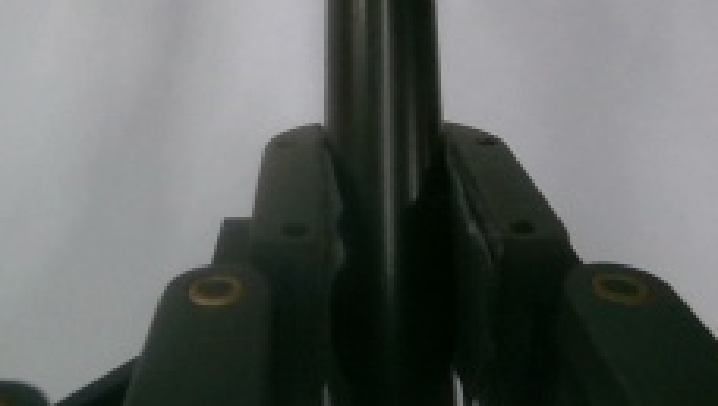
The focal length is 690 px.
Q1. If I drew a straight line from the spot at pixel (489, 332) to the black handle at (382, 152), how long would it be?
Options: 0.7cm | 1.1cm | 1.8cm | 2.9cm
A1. 2.9cm

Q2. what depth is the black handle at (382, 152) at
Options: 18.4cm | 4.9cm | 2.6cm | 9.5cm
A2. 9.5cm

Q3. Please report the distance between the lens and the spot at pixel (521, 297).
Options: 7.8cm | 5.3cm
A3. 7.8cm

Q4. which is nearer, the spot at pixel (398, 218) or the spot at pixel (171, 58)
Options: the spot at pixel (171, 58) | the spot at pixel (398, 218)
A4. the spot at pixel (398, 218)

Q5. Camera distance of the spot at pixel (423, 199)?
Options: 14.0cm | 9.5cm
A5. 9.5cm

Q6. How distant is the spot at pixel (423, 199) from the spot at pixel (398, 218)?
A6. 0.5cm

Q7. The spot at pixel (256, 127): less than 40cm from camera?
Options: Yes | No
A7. Yes

